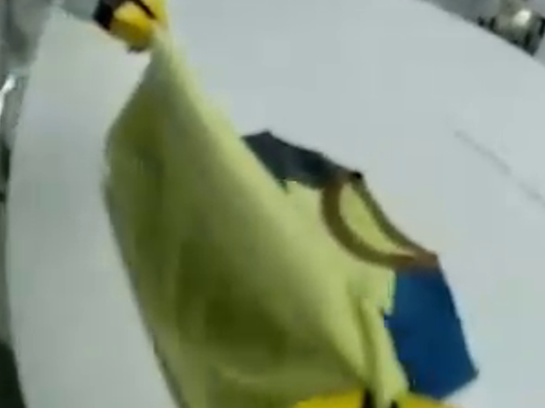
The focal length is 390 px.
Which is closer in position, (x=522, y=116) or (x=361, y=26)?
(x=522, y=116)

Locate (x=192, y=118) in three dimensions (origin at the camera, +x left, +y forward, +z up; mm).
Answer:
(49, 223, 50)

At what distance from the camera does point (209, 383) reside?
0.207 meters

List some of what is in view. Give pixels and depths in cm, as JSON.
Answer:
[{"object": "blue template", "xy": [425, 332], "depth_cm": 26.3}]

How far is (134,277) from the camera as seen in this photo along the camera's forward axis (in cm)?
29.9

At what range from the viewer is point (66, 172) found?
395 millimetres

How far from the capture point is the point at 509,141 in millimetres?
490

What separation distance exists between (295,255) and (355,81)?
0.500 meters

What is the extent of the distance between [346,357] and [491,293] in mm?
247

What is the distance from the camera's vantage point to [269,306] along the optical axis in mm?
159

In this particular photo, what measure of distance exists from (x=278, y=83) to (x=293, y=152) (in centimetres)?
18.5

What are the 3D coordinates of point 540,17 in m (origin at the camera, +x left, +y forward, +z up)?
(-1.768, 1.967, 1.362)

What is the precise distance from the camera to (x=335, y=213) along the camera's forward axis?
0.357m

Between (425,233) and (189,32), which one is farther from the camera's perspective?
(189,32)

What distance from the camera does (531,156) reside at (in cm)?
46.7

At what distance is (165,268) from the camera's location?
0.258 m

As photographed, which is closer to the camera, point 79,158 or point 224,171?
point 224,171

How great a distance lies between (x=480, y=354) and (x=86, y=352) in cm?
30.5
